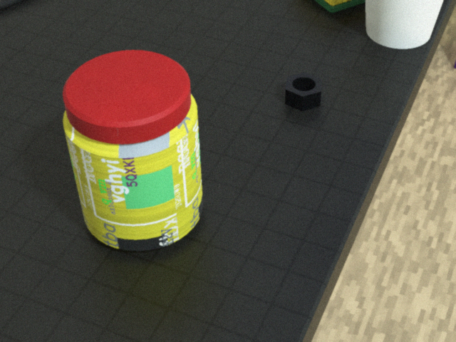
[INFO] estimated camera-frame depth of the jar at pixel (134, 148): 37.5 cm
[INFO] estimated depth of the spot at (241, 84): 55.1 cm
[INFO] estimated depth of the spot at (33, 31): 61.0 cm
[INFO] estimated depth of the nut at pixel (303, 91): 52.0 cm
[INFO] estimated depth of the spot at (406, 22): 56.1 cm
